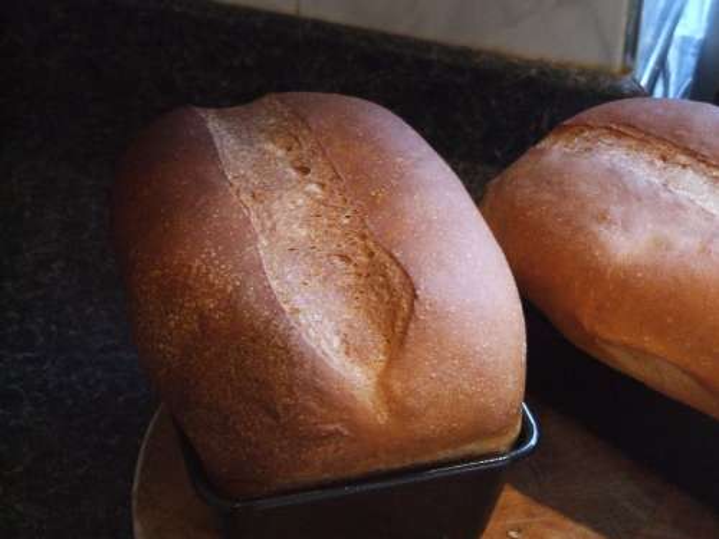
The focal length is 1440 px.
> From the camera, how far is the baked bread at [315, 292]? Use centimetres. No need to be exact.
50cm from the camera.
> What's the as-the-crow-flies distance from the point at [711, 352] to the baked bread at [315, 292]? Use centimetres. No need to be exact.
roughly 15cm
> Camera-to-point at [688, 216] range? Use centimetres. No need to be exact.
The camera is 55cm from the point at [688, 216].
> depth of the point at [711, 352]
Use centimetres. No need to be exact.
I'd estimate 52cm.
